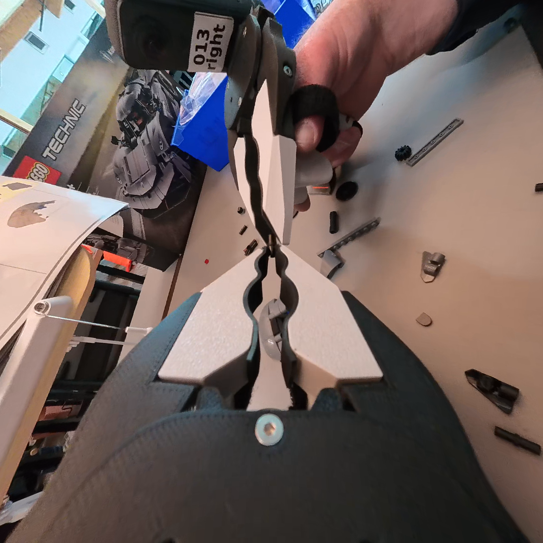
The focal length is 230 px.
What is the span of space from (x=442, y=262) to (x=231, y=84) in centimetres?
21.8

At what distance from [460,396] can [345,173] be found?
0.23m

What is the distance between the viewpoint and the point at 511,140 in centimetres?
16.7

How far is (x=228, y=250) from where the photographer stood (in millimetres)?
366

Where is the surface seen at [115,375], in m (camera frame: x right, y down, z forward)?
(-0.044, 0.029, 0.064)

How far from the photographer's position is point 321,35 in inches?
6.12

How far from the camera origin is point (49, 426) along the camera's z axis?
4.493ft

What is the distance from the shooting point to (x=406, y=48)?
0.18m

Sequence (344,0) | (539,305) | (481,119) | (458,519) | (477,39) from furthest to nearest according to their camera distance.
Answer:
1. (477,39)
2. (481,119)
3. (344,0)
4. (539,305)
5. (458,519)

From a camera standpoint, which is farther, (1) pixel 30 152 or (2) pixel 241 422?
(1) pixel 30 152

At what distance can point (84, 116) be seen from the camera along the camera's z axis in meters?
0.38

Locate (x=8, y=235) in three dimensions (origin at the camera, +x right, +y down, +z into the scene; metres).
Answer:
(-0.264, -0.036, 0.228)

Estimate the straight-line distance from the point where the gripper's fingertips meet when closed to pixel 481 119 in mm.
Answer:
204

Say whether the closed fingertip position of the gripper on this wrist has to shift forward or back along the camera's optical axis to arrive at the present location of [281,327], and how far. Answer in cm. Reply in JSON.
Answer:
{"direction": "forward", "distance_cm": 8.3}

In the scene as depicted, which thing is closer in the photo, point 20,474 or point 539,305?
point 539,305

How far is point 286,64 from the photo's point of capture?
13.5 cm

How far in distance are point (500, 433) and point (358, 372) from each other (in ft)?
0.41

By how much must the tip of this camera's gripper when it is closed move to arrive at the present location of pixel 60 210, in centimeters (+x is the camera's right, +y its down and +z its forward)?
(-24.4, -5.5, 11.2)

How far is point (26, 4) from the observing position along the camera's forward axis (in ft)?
14.61

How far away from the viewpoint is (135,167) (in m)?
0.43

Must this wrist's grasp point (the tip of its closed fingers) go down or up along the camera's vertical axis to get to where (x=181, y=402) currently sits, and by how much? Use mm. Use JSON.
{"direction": "down", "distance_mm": 49}

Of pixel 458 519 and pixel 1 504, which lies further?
pixel 1 504

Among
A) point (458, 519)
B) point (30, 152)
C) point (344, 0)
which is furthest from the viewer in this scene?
point (30, 152)

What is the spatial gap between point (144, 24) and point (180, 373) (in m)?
0.20

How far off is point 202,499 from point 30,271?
0.28 metres

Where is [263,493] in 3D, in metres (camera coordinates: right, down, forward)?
(-0.001, 0.040, 0.041)
